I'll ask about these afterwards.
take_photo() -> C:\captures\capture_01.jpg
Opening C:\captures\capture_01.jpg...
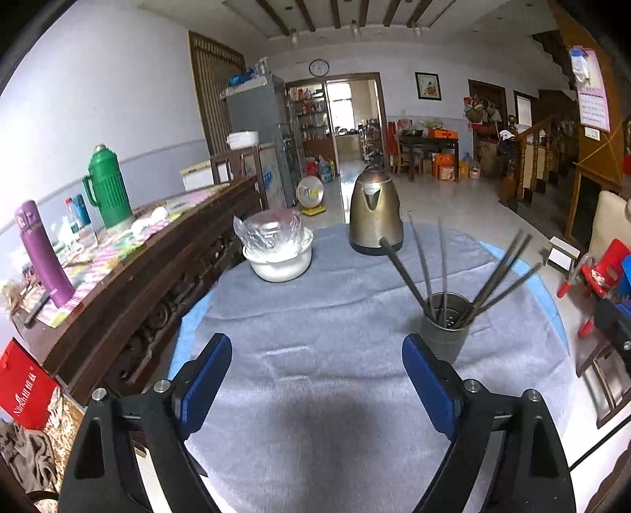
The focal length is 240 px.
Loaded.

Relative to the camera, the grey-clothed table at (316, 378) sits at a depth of 0.4 m.
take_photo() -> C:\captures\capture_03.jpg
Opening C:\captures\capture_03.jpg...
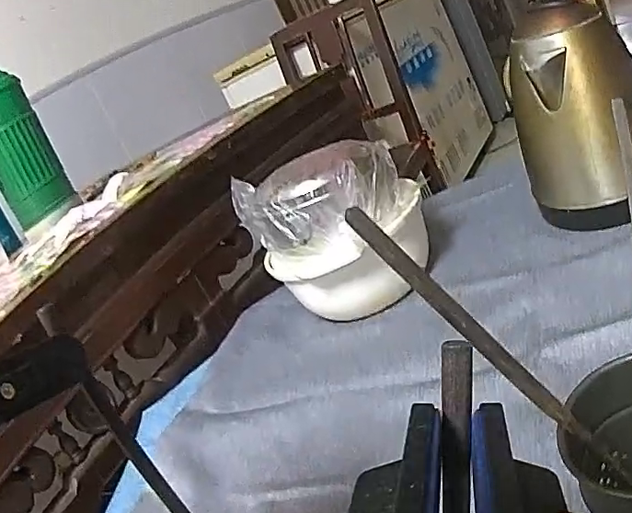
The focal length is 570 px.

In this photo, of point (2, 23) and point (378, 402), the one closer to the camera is point (378, 402).
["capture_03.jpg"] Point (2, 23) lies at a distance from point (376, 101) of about 1.2 m.
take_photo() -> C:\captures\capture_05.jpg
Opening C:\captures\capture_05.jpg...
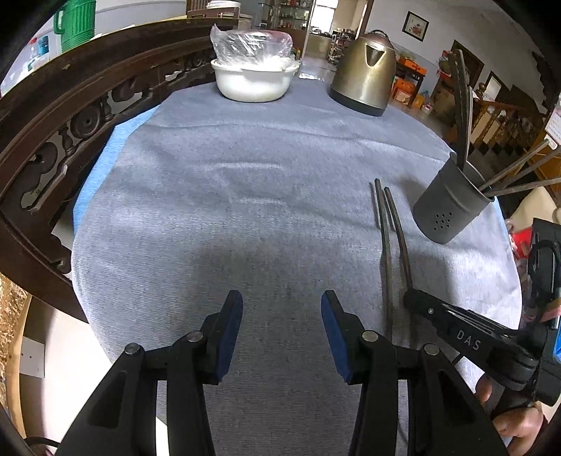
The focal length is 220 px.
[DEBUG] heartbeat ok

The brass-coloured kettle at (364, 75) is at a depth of 0.4 m.
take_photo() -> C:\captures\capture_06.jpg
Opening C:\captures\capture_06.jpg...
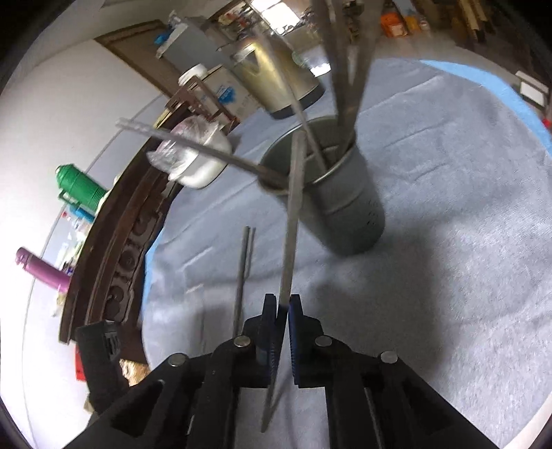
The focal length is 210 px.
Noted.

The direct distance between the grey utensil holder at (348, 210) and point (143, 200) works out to 0.6 m.
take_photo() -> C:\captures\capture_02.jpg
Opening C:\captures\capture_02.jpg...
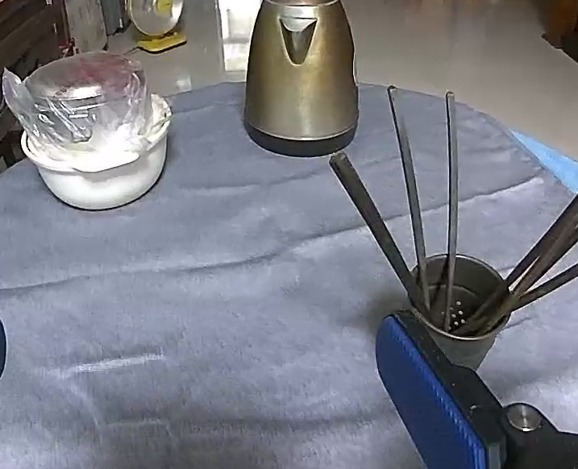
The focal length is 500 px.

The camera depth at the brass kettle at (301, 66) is 0.6 m.
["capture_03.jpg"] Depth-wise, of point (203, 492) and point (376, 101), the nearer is point (203, 492).
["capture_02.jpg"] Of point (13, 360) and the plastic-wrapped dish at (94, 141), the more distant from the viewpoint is the plastic-wrapped dish at (94, 141).
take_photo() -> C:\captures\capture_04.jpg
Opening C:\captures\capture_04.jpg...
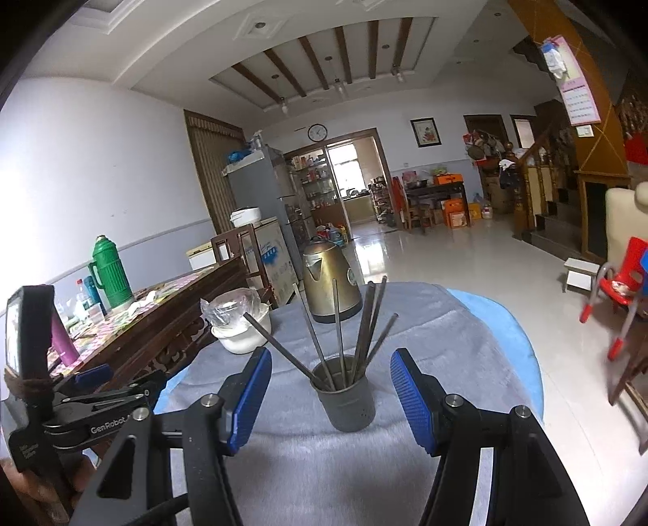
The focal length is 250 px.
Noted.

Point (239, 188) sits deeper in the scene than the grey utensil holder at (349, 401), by 2.6 m.
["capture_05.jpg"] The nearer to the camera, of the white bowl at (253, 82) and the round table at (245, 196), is the round table.
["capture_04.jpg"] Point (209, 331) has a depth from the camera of 0.8 m.
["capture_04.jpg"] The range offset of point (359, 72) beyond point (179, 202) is 0.8 m.
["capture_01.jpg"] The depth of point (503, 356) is 0.3 m.
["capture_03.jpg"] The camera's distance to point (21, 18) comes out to 1.5 m.
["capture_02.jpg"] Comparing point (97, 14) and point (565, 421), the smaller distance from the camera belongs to point (565, 421).
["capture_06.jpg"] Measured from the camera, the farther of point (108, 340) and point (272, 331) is point (108, 340).
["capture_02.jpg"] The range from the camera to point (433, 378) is 0.1 m.
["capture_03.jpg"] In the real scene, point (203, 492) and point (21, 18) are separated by 1.7 m, point to point.
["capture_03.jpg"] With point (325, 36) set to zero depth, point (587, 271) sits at -1.2 m.
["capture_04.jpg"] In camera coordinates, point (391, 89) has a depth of 3.5 m.
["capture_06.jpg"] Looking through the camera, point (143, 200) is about 0.5 m away.
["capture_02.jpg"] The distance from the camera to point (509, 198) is 0.6 m.
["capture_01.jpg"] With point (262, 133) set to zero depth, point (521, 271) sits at -2.1 m.
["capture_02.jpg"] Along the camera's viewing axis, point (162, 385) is 0.4 m out.
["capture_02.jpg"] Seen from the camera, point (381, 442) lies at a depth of 0.4 m.
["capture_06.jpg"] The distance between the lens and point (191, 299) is 0.3 m.
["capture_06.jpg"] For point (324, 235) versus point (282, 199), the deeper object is point (324, 235).
